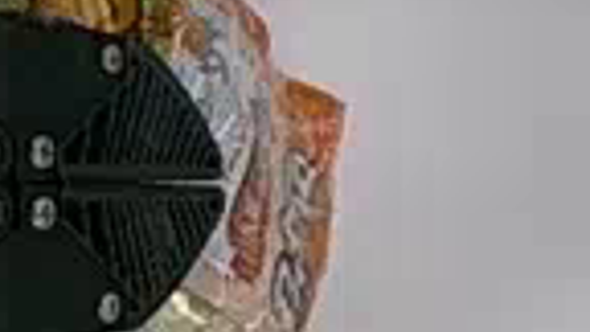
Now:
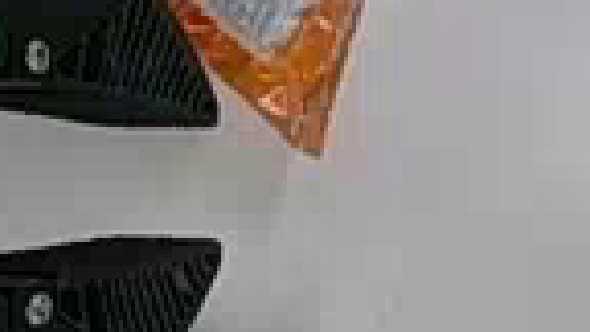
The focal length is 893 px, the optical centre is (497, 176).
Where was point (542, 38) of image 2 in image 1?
out of view
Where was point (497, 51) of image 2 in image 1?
out of view
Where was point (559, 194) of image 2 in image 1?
out of view
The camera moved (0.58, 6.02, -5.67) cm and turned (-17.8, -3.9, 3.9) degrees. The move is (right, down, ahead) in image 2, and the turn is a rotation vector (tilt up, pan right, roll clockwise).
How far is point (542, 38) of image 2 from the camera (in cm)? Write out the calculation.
Same point in image 1: out of view, so can't triangulate
Depth by eye ≈ 49.3 cm
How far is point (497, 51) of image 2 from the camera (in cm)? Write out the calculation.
Same point in image 1: out of view, so can't triangulate
Depth by eye ≈ 45.9 cm
